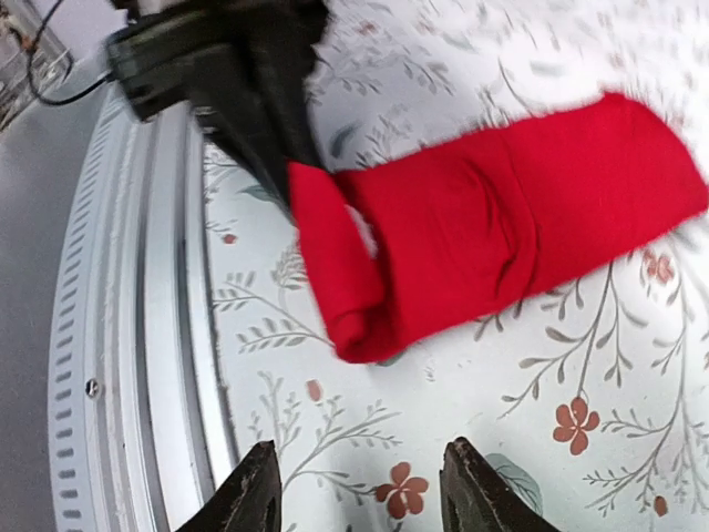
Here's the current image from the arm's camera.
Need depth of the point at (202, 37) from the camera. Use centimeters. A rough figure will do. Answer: Around 11 cm.
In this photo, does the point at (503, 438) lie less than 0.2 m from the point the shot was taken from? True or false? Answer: true
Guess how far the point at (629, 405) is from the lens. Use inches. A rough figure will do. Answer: Approximately 4 in.
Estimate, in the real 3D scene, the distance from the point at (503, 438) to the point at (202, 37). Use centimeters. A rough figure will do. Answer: My estimate is 18 cm.
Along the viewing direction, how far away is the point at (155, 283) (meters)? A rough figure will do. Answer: Its depth is about 0.18 m.
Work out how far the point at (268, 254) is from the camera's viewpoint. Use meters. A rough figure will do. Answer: Its depth is about 0.17 m.
